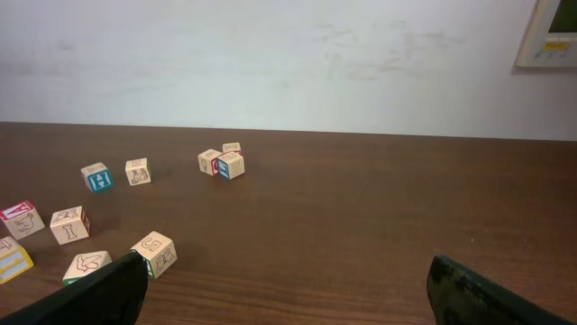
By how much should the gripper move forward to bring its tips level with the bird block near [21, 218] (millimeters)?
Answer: approximately 213 mm
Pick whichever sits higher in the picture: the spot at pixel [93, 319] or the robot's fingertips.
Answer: the robot's fingertips
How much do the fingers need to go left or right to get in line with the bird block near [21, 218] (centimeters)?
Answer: left 31.8 cm
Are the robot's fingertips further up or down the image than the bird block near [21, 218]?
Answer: down
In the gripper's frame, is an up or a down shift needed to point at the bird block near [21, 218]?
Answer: down
